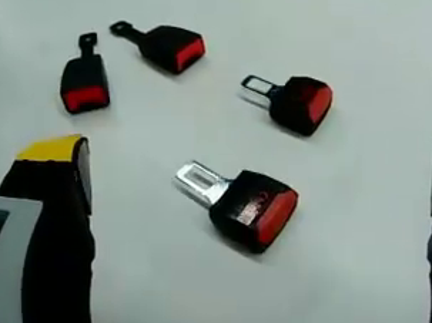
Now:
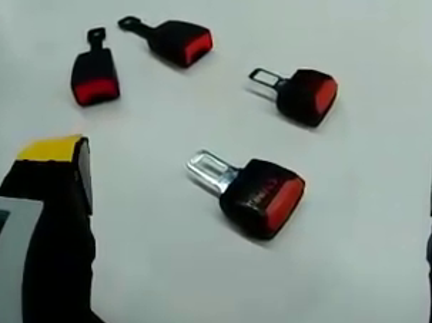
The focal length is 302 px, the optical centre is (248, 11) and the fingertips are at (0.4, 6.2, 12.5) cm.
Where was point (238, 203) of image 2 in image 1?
[228, 216]
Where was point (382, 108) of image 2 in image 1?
[378, 114]
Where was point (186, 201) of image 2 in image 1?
[176, 212]
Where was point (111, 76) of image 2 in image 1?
[102, 83]
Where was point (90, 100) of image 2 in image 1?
[79, 107]
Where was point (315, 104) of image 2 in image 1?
[309, 113]
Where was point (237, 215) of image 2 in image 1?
[227, 228]
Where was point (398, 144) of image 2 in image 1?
[394, 150]
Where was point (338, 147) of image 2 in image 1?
[333, 155]
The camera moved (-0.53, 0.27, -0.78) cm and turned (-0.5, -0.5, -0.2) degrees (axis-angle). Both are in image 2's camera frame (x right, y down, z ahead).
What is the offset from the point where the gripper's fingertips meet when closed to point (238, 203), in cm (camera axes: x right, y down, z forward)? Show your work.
Same point in image 1: (228, 216)
Lens distortion: too large to triangulate
Depth ≈ 17.4 cm
Right of the camera ≈ -0.7 cm
Down from the camera ≈ 13.0 cm
Offset = (right, down, depth) − fingertips = (-0.7, 13.0, 17.4) − (0.4, 6.2, 12.5) = (-1.1, 6.8, 4.9) cm
Between the fingers? no
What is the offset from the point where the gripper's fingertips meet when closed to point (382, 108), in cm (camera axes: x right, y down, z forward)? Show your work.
Same point in image 1: (378, 114)
Lens distortion: too large to triangulate
Depth ≈ 28.2 cm
Right of the camera ≈ 14.1 cm
Down from the camera ≈ 10.3 cm
Offset = (right, down, depth) − fingertips = (14.1, 10.3, 28.2) − (0.4, 6.2, 12.5) = (13.7, 4.1, 15.7) cm
Between the fingers? no
